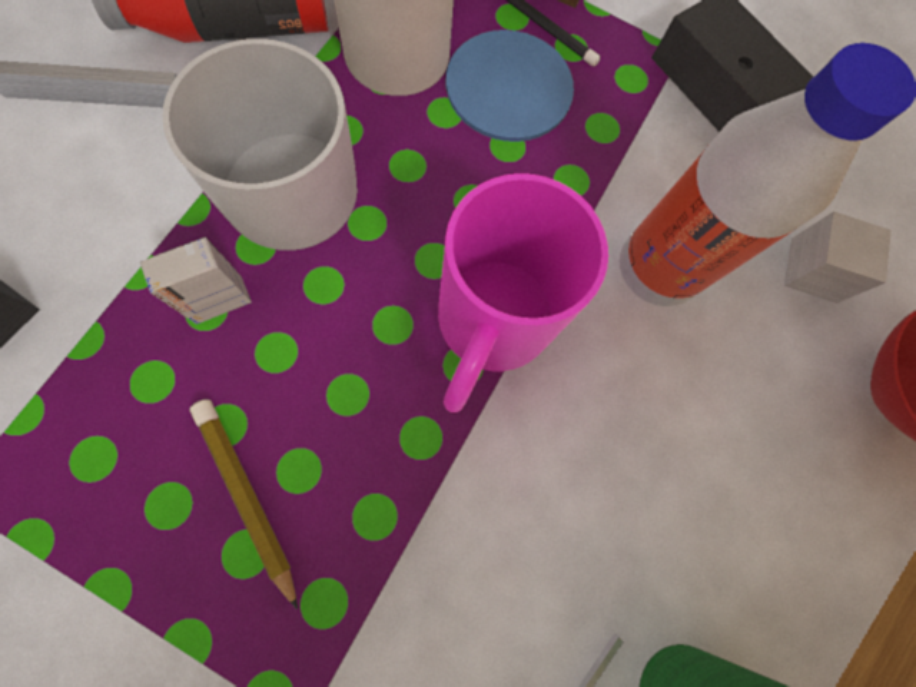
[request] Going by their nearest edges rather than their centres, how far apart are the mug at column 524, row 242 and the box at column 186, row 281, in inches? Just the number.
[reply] 4.3
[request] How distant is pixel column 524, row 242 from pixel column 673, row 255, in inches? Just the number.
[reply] 3.1
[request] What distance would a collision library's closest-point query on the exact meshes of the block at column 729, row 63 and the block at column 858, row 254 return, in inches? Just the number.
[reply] 2.9
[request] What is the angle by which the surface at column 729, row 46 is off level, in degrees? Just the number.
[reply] 0
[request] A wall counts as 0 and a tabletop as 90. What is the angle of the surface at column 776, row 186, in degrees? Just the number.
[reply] 25
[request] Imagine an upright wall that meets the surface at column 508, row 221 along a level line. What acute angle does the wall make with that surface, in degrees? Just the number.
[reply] 0
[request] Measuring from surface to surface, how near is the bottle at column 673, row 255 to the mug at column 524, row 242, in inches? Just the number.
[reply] 2.0
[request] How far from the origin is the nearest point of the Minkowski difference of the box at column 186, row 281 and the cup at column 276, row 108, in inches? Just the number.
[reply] 0.8
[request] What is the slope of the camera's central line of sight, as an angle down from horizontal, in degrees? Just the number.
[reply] 75
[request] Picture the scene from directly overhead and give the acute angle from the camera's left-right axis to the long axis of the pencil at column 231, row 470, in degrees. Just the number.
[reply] 59
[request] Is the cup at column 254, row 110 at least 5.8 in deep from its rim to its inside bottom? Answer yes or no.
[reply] No.
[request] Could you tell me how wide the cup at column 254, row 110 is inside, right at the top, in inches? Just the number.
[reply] 3.2
